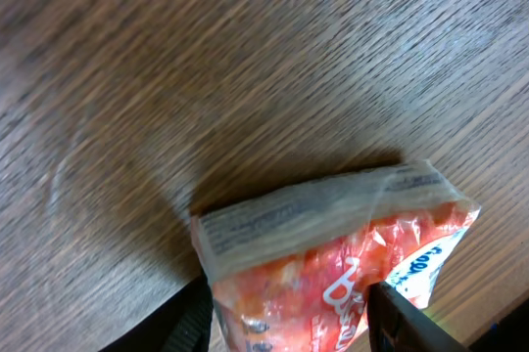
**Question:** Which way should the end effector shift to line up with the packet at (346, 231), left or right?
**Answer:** right

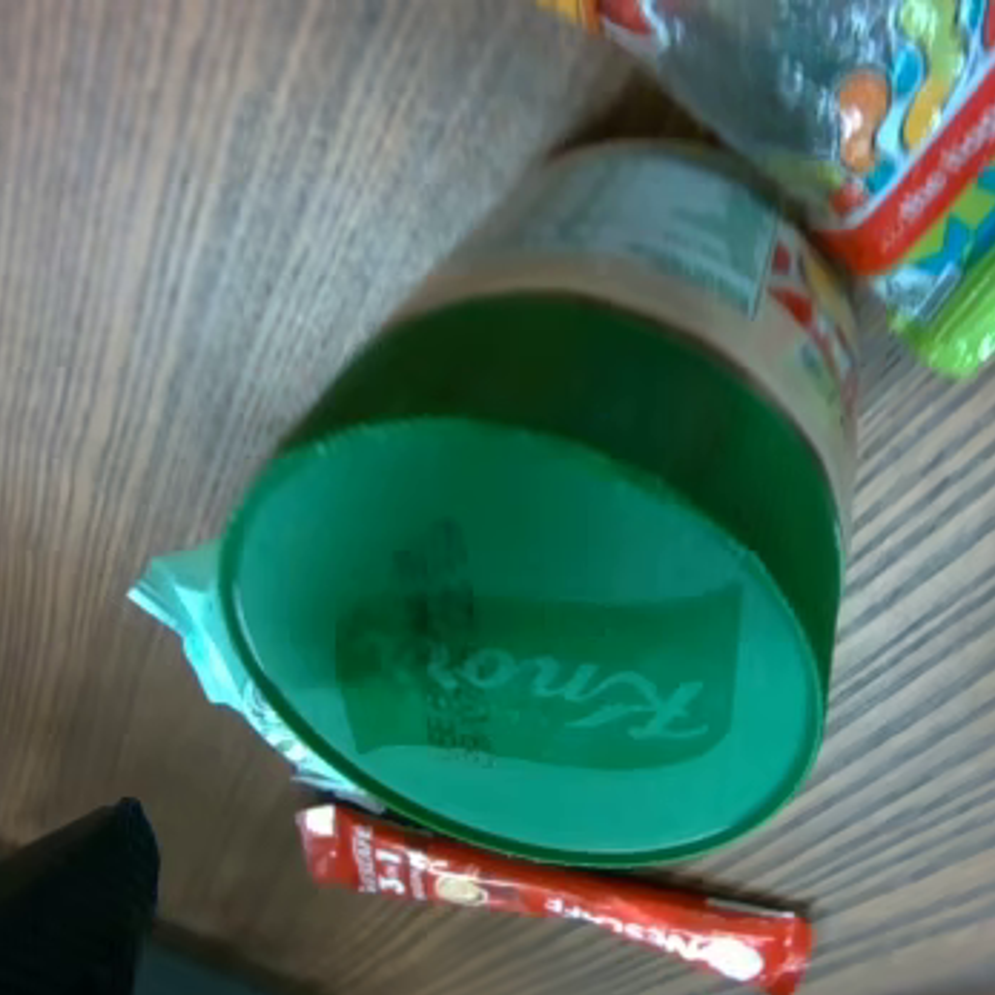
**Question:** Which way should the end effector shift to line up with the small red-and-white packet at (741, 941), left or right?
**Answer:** right

